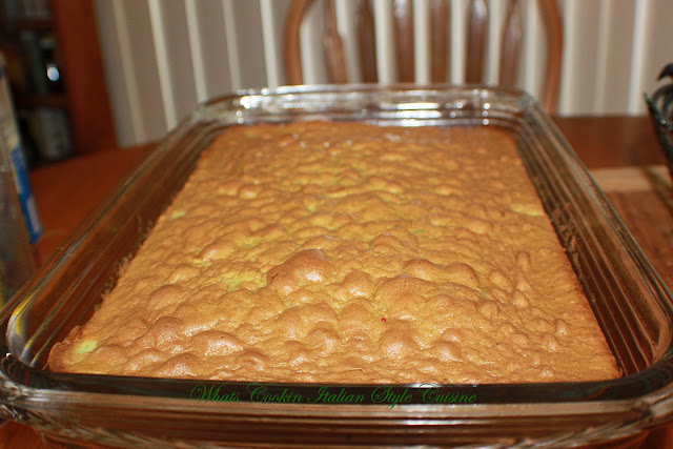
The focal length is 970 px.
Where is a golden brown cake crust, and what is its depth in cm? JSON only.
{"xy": [348, 269], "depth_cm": 39.0}
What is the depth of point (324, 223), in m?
0.42
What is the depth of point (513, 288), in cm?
38.7
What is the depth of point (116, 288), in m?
0.40
